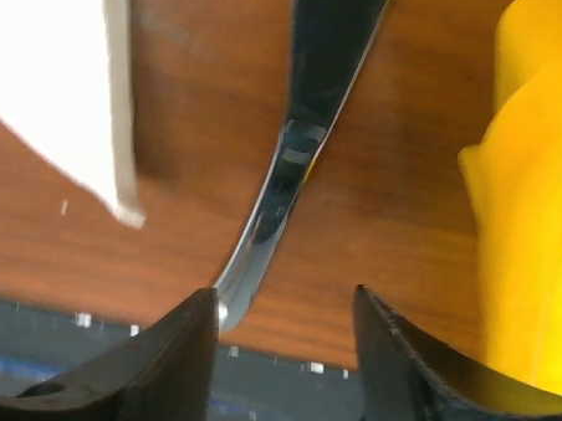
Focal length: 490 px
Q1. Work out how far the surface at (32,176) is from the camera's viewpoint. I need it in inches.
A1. 6.5 inches

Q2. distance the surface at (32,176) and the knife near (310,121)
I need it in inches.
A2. 3.8 inches

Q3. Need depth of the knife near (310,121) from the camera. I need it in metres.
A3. 0.141 metres

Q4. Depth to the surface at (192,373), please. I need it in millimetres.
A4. 108 millimetres

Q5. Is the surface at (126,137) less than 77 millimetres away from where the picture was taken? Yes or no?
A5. No

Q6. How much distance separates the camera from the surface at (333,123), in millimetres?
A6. 141 millimetres

